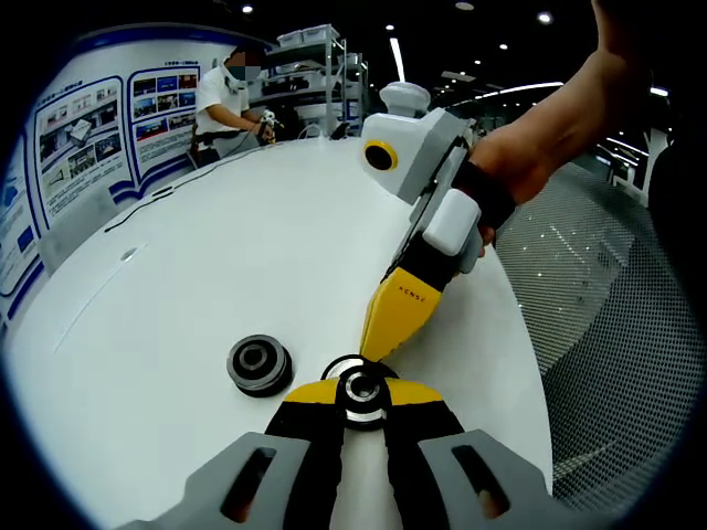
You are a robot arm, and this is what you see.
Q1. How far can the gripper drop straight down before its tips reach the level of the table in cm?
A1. The tips are 2.6 cm up.

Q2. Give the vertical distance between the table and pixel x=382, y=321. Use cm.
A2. Its height is 5.6 cm.

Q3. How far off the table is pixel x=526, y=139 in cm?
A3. Its height is 14.7 cm.

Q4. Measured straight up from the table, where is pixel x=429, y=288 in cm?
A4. Its height is 7.0 cm.

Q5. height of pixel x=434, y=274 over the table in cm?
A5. It's 7.4 cm up.

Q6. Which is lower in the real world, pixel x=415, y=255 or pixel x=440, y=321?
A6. Pixel x=440, y=321 is lower.

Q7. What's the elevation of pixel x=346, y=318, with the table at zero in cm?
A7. It's 0.0 cm up.

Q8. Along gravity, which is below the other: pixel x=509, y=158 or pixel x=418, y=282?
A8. It's pixel x=418, y=282.

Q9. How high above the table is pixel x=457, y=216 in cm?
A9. Its height is 10.0 cm.

